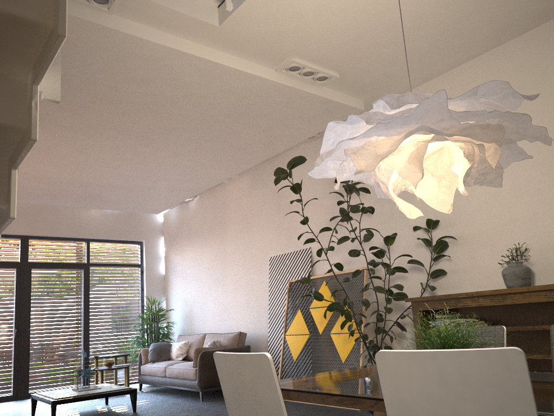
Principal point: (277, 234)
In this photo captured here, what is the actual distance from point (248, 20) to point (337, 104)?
1732 mm

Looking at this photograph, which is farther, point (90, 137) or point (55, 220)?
point (55, 220)

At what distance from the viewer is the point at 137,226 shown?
33.3 ft

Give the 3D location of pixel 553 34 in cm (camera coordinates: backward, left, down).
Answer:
(-434, -250, -181)

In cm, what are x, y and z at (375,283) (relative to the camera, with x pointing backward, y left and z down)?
(-578, -119, 59)

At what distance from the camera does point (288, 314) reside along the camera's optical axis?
6762 mm

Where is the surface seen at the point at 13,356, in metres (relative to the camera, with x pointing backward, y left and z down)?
(-8.39, 4.61, 2.13)

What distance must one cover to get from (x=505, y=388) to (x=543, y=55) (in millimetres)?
4153

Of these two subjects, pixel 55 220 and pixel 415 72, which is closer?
pixel 415 72

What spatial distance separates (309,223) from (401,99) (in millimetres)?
4958

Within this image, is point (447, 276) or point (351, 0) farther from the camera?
point (447, 276)

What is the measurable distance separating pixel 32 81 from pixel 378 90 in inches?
183

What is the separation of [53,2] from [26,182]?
23.2ft

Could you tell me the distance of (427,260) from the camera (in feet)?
17.2

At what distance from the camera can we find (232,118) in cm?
567

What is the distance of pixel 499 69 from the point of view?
4718mm

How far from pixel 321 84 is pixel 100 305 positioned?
6640 mm

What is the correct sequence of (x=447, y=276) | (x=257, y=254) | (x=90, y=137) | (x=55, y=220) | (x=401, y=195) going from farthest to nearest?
(x=55, y=220), (x=257, y=254), (x=90, y=137), (x=401, y=195), (x=447, y=276)

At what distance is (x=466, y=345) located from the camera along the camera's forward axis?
198 centimetres

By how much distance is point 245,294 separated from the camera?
790 centimetres

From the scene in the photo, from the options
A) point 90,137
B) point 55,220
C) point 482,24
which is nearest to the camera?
point 482,24

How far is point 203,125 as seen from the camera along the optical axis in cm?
582

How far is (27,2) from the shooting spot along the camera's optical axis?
3.95 feet
